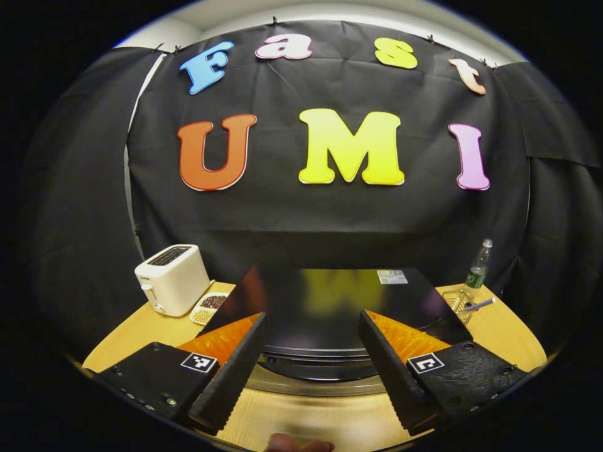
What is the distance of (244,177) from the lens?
65.7 centimetres

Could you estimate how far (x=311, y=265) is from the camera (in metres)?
0.698

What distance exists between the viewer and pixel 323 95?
0.580 m

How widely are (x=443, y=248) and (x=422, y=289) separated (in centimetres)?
50.1

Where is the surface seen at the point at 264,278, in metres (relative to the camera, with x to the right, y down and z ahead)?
(-0.064, 0.100, 0.324)

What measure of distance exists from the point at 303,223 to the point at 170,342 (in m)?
0.583

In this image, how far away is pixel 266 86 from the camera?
56.5 cm

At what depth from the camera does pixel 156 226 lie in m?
0.693

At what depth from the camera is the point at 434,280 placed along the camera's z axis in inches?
25.15

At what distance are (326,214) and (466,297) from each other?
550 millimetres

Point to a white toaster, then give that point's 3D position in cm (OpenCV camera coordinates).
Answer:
(173,278), at (-32.9, 14.6, 41.7)

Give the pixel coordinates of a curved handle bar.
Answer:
(318, 371)

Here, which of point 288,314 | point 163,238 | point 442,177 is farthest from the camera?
point 163,238

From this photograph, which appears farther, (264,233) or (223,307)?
(264,233)

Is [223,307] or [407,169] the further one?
[407,169]

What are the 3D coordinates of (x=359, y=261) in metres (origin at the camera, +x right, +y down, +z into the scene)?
(0.203, 0.142, 0.673)

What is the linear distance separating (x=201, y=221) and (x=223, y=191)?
0.502 ft

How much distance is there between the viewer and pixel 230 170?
653mm

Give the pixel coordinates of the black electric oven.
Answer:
(320, 295)

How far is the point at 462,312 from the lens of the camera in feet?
0.994
